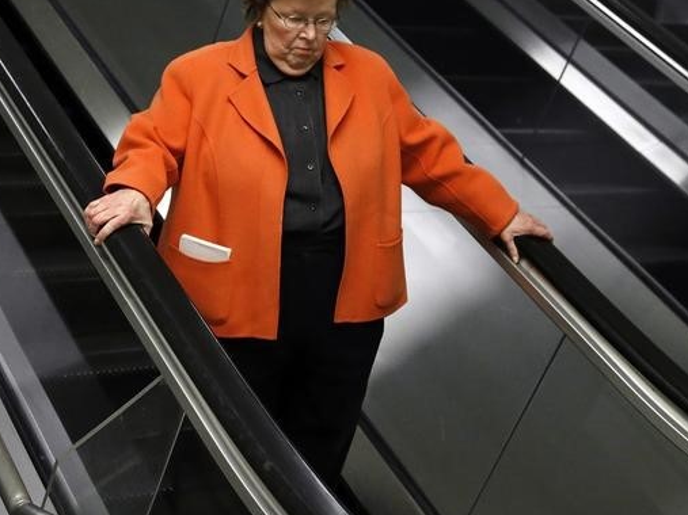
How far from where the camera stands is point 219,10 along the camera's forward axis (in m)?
4.52

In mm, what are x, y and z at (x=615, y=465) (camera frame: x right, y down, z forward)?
(586, 450, 3122)

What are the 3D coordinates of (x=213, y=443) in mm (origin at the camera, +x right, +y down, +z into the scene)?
(-190, 272, 2078)

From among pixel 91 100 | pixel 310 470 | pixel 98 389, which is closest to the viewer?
pixel 310 470

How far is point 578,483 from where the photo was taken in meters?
3.14

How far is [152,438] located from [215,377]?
0.50ft

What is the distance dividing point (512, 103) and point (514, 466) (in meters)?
1.68

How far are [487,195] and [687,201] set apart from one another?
1528 mm

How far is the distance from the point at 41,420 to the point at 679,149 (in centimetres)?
249

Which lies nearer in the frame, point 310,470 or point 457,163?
point 310,470

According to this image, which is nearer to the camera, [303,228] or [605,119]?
[303,228]

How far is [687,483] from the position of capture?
3.07 metres

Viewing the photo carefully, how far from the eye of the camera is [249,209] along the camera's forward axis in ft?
8.39

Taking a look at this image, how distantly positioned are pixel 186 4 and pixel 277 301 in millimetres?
2196

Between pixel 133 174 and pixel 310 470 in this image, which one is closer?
pixel 310 470

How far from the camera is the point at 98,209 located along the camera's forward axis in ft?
7.83

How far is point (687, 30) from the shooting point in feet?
17.8

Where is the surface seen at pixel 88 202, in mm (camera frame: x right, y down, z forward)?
(-438, -94, 2440)

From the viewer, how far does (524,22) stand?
16.5 ft

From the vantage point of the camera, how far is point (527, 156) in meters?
4.54

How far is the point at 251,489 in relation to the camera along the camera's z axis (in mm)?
2015

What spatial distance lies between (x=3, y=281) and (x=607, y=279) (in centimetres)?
200

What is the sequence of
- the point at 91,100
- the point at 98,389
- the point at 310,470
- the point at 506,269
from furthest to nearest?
the point at 91,100 → the point at 506,269 → the point at 98,389 → the point at 310,470
